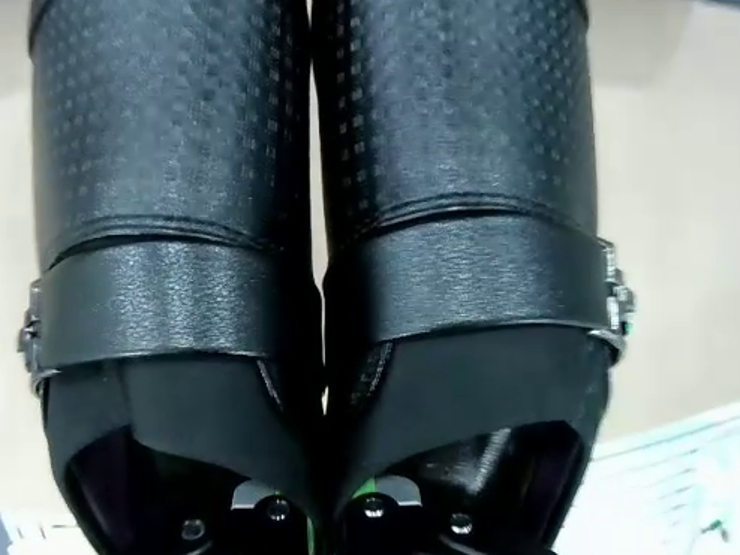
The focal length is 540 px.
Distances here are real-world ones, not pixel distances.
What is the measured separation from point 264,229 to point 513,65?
2.44 inches

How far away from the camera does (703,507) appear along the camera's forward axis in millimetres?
586

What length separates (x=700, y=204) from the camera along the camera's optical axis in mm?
350

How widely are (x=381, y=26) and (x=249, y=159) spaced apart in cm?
4.1

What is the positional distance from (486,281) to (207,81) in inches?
2.59

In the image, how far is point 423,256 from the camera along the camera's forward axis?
10.1 cm

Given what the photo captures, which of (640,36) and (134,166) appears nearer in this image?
(134,166)

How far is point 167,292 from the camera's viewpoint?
92mm

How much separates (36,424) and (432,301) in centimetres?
31.0

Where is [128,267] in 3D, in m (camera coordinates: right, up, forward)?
(-0.044, 0.002, 0.092)

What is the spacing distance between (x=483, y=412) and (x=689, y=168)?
0.341m

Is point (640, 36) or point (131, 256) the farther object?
point (640, 36)

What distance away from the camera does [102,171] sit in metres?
0.095

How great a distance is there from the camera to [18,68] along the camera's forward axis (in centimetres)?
24.9

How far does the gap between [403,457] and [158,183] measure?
69 mm

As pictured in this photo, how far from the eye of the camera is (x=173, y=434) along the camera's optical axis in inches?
3.56

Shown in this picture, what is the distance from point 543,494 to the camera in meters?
0.107

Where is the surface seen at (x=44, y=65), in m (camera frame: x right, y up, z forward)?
(-0.073, 0.049, 0.101)

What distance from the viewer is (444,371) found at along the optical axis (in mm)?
98

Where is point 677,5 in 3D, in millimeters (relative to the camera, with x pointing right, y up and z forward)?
(225, 197, 315)
